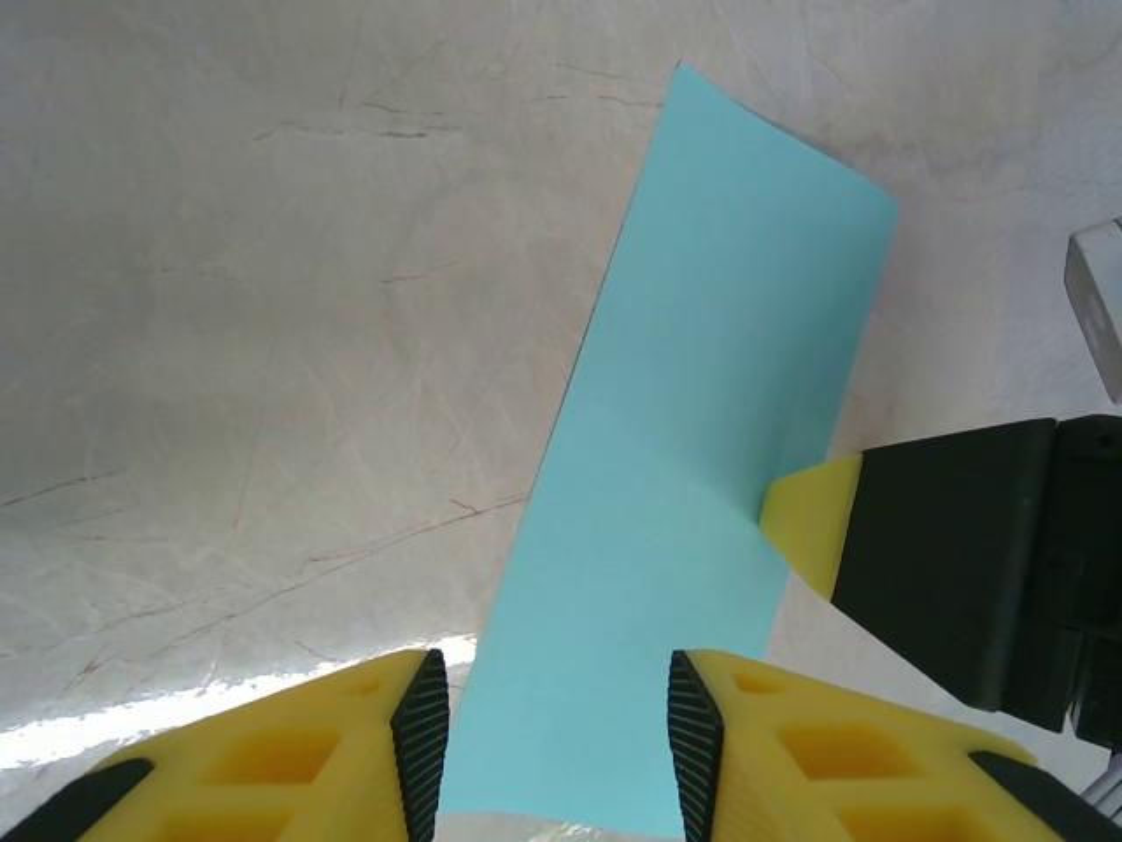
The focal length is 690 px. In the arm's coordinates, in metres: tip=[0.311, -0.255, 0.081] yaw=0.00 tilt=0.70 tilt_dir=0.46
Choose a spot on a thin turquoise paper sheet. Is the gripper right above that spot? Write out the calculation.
Thin turquoise paper sheet: pixel (719, 351)
Going straight down, the gripper lands at: (369, 555)
Offset right in the image ~ 0.103 m
Offset up in the image ~ 0.038 m
Image right, in the arm's axes = (cos(yaw), sin(yaw)) = (cos(0.00), sin(0.00)) = (1.000, 0.000)
Image up, in the arm's axes = (-sin(yaw), cos(yaw)) = (0.000, 1.000)
Move = offset right * image right + offset up * image up = 0.103 * (1.000, 0.000) + 0.038 * (0.000, 1.000) = (0.103, 0.038) m
Goal = tip + move = (0.311, -0.255) + (0.103, 0.038) = (0.414, -0.217) m
Length of the move = sqrt(0.103**2 + 0.038**2) = 0.110 m
Lined up (within 0.02 m)? 0.110 >= 0.02, so no
